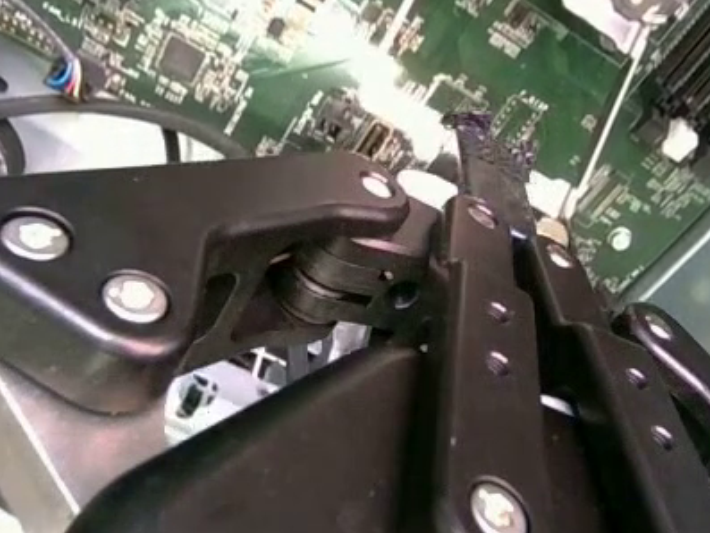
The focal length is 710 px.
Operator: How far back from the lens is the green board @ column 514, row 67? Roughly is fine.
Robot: Roughly 8 inches
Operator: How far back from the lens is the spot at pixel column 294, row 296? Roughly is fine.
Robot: Roughly 5 inches
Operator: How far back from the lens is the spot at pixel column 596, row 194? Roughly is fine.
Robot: Roughly 9 inches
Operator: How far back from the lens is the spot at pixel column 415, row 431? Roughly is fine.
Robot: Roughly 3 inches
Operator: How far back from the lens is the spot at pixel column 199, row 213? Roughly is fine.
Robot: Roughly 3 inches
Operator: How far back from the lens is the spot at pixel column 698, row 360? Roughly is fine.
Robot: Roughly 4 inches
